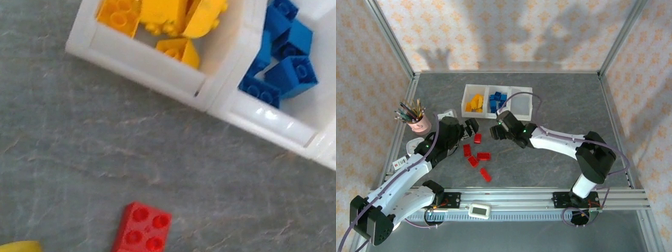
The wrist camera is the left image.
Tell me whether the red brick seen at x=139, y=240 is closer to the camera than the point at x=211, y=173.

Yes.

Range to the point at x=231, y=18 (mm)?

The point at x=231, y=18 has a depth from the camera of 281 mm.

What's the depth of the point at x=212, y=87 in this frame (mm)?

In camera coordinates, the point at x=212, y=87 has a depth of 271 mm.

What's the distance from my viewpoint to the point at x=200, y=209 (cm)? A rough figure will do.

The distance from the camera to the point at x=200, y=209 is 28 cm.

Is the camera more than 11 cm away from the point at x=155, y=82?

Yes.

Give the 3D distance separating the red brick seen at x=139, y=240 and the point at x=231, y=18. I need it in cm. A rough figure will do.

Between the red brick seen at x=139, y=240 and the point at x=231, y=18, the distance is 19 cm.

